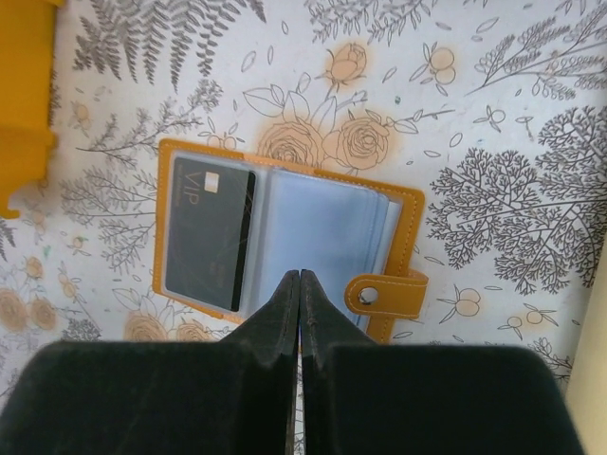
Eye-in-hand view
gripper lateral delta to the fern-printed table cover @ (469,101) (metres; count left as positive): -0.077
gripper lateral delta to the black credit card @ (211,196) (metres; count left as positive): 0.052
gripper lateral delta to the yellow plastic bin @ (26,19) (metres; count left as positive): 0.169
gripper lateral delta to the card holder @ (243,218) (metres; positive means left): 0.033
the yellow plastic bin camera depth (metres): 0.225
